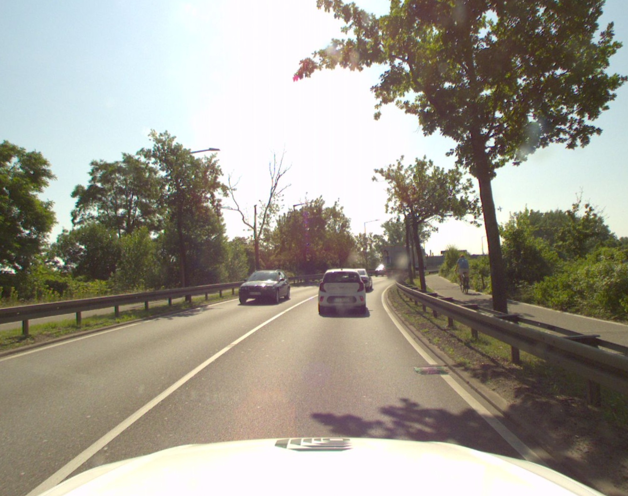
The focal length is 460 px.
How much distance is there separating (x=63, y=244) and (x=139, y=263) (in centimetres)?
823

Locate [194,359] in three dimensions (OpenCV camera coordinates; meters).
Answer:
(-2.02, 1.86, 7.63)

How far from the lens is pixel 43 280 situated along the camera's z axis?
25.1m

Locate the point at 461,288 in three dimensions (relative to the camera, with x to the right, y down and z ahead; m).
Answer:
(7.75, 2.14, 24.39)

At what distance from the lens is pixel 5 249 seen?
2383 centimetres

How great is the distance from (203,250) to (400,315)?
80.3ft

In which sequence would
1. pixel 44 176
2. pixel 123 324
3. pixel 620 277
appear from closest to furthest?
pixel 620 277 → pixel 123 324 → pixel 44 176

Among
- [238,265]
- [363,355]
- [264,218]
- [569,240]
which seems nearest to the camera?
[363,355]

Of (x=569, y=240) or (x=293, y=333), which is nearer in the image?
(x=293, y=333)

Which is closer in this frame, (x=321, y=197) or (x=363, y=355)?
(x=363, y=355)

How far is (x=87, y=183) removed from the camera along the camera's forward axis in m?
44.4

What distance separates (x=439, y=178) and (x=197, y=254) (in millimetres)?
21606

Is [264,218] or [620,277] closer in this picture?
[620,277]

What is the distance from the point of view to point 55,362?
24.6 ft

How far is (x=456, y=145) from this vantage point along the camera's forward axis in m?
9.40

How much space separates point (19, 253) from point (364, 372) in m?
25.2

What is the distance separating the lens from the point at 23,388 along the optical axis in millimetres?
5811

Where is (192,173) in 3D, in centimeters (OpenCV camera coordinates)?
(-536, -321, 2036)

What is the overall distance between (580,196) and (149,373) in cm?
2180

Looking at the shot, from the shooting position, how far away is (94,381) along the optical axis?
6190 mm

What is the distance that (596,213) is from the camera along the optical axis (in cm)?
2257

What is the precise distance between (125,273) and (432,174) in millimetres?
20796

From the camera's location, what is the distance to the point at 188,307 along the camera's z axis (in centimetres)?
1727
